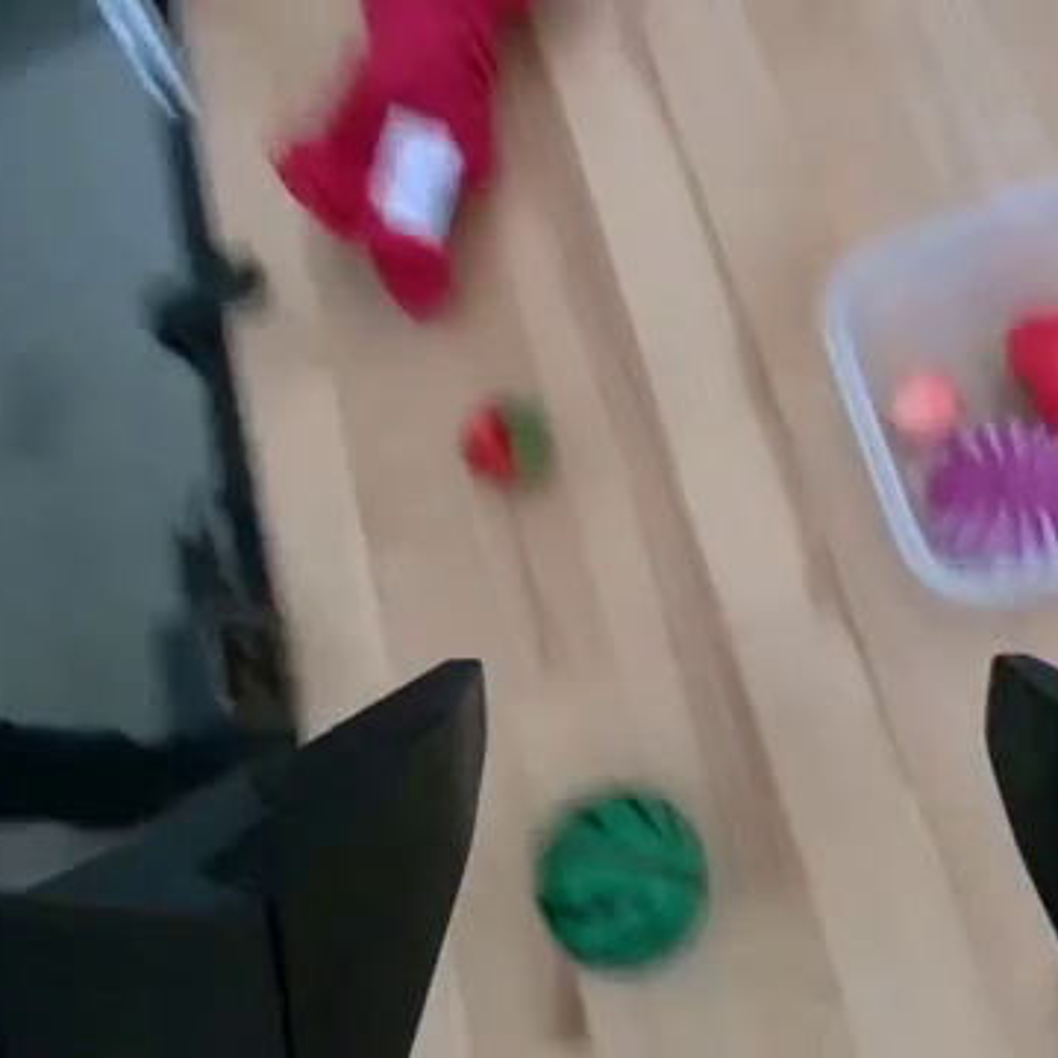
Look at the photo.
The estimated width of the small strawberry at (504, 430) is 1.4 inches.
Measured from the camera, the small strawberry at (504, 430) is 15.1 inches away.
